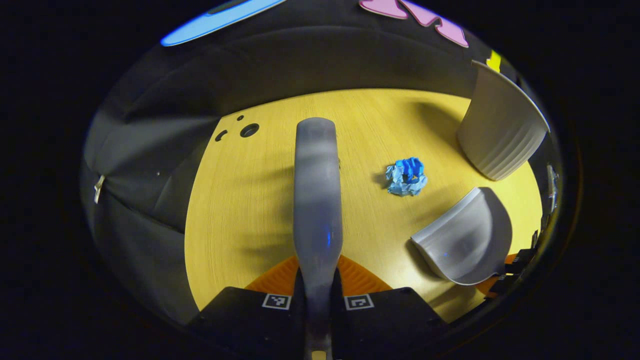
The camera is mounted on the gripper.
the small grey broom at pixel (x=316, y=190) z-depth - 0.111 meters.
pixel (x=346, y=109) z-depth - 0.345 meters.
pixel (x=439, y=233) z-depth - 0.182 meters.
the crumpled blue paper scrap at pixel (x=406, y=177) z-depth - 0.223 meters.
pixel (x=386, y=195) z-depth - 0.233 meters.
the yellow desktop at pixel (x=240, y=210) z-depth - 0.245 meters.
